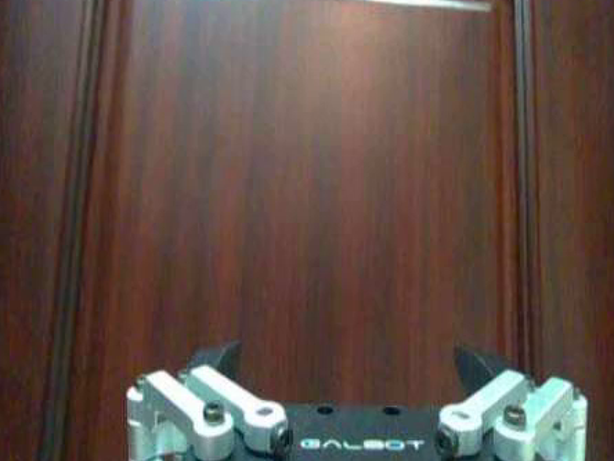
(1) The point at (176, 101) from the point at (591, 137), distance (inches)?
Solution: approximately 16.3in
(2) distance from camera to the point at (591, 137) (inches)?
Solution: approximately 17.3in
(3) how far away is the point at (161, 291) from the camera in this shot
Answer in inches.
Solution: approximately 16.4in
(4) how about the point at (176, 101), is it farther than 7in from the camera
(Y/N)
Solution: Y
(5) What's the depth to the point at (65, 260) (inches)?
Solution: approximately 16.4in
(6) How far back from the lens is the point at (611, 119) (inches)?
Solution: approximately 17.4in
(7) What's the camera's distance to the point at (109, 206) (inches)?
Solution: approximately 16.7in
